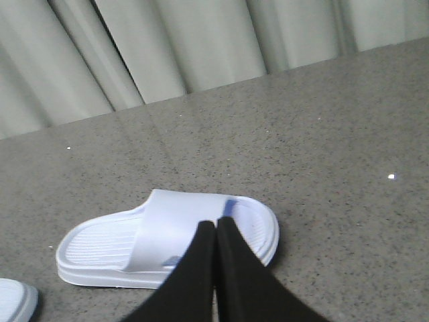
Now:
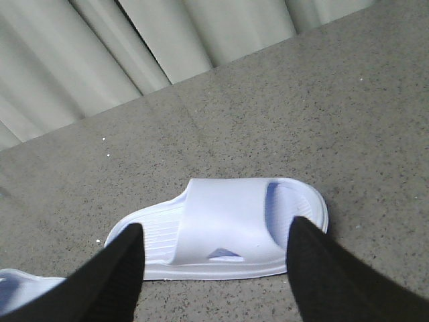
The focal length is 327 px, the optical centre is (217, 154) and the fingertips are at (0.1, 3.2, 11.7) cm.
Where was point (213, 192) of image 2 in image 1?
[173, 202]
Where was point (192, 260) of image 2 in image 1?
[145, 267]
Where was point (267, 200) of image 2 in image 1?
[224, 214]
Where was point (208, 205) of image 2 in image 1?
[167, 214]
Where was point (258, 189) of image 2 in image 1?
[216, 203]
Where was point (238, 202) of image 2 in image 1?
[197, 214]
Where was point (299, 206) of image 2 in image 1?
[253, 223]
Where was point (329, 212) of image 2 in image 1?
[280, 231]
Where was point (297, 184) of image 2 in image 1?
[254, 203]
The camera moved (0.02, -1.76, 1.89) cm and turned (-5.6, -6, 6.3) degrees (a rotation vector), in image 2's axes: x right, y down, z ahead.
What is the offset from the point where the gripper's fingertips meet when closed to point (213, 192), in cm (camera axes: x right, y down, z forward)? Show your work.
In image 1: (173, 202)
Lens distortion: small
Corrected for the turn = (173, 202) rotated by (5.6, 6, -6.3) degrees = (211, 172)
Parallax in y = 172 − 192 = -20 px
Pixels from centre = 172 − 154 = 18 px
Depth = (focal length × move down − pixels from centre × move ahead) ÷ parallax = (327 × (-1.76) − 18 × 1.89) ÷ (-20) = (-575.52 − 34.02) ÷ (-20) = -609.54 ÷ (-20) = 30.5 cm
Right of the camera = (x − centre x) × depth ÷ focal length = (213 − 217) × 30.5 ÷ 327 = -0.4 cm
Down from the camera = (y − centre y) × depth ÷ focal length = (192 − 154) × 30.5 ÷ 327 = 3.5 cm
Offset = (right, down, depth) − fingertips = (-0.4, 3.5, 30.5) − (0.1, 3.2, 11.7) = (-0.5, 0.3, 18.8) cm
Is that point where the fingertips would close? no
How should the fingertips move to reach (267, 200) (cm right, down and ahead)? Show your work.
In image 1: (224, 214)
Lens distortion: small
Corrected for the turn = (224, 214) rotated by (5.6, 6, -6.3) degrees = (263, 179)
Parallax in y = 179 − 200 = -21 px
Pixels from centre = 179 − 154 = 25 px
Depth = (focal length × move down − pixels from centre × move ahead) ÷ parallax = (327 × (-1.76) − 25 × 1.89) ÷ (-21) = (-575.52 − 47.25) ÷ (-21) = -622.77 ÷ (-21) = 29.7 cm
Right of the camera = (x − centre x) × depth ÷ focal length = (267 − 217) × 29.7 ÷ 327 = 4.5 cm
Down from the camera = (y − centre y) × depth ÷ focal length = (200 − 154) × 29.7 ÷ 327 = 4.2 cm
Offset = (right, down, depth) − fingertips = (4.5, 4.2, 29.7) − (0.1, 3.2, 11.7) = (4.4, 1.0, 18.0) cm
Is that point where the fingertips would close? no
